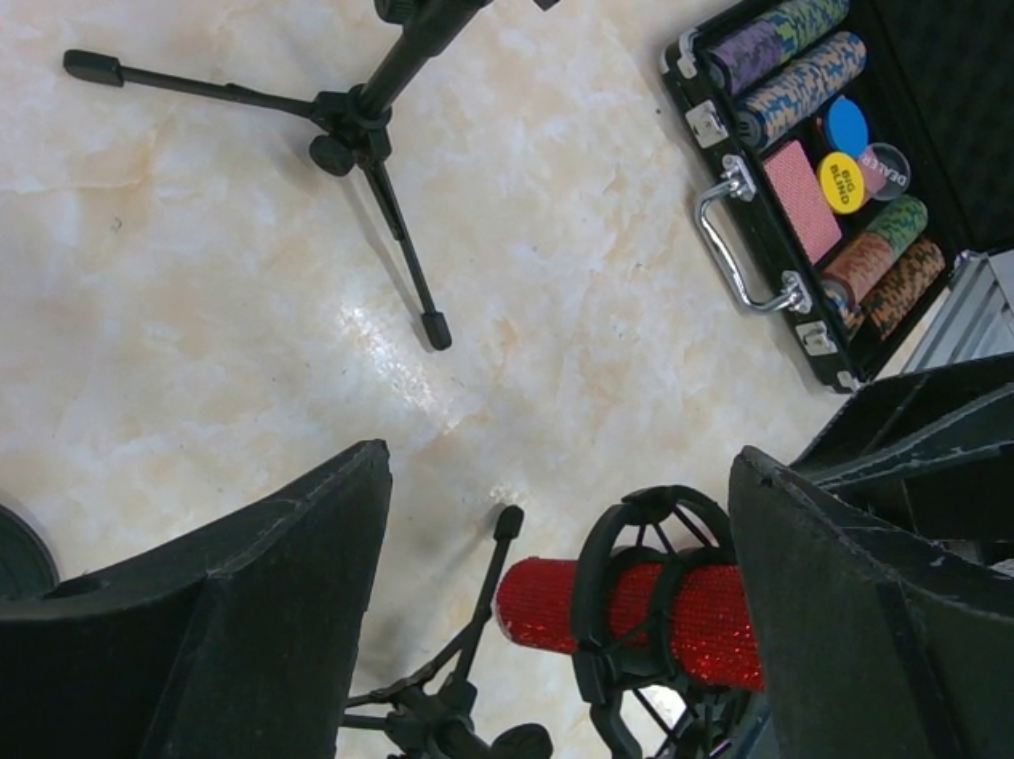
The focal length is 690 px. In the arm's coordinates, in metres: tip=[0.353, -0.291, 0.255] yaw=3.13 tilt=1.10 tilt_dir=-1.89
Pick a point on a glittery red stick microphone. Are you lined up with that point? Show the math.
Glittery red stick microphone: pixel (713, 646)
Where the gripper would land if lowered straight down: (314, 472)
Error right in the image: about 0.084 m
Error up in the image: about -0.056 m
Image right, in the arm's axes = (cos(yaw), sin(yaw)) = (cos(3.13), sin(3.13)) = (-1.000, 0.012)
Image up, in the arm's axes = (-sin(yaw), cos(yaw)) = (-0.012, -1.000)
Move = error right * image right + error up * image up = 0.084 * (-1.000, 0.012) + (-0.056) * (-0.012, -1.000) = (-0.083, 0.057) m
Target = tip + move = (0.353, -0.291) + (-0.083, 0.057) = (0.270, -0.234) m
Length of the move = sqrt((-0.083)^2 + 0.057^2) = 0.101 m
Lined up (within 0.02 m)? 0.101 >= 0.02, so no
